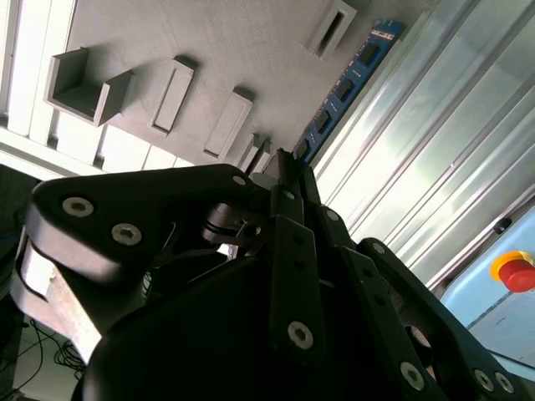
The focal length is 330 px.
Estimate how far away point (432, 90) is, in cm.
25.4
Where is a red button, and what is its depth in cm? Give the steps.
Location: (517, 273)
Opposite edges: (516, 260), (516, 291)
Apparent size = 291 - 260 = 31 px
Actual size: about 2.8 cm
Distance from the camera = focal length * actual size / apparent size = 330 * 2.8 / 31 = 29.8 cm
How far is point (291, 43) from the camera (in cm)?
23.3
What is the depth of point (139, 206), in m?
0.083
